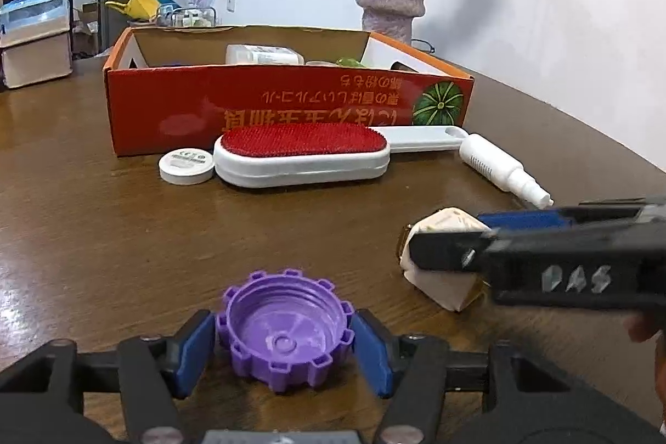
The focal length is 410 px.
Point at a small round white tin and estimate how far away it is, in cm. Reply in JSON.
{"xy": [186, 168], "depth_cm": 27.3}
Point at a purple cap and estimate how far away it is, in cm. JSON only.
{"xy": [286, 340], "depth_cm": 15.1}
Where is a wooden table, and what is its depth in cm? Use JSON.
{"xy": [12, 236], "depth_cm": 21.0}
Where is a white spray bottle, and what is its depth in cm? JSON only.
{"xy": [500, 170], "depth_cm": 30.0}
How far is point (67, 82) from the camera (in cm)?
47.7
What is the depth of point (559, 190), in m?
0.327
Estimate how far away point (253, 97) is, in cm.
30.0
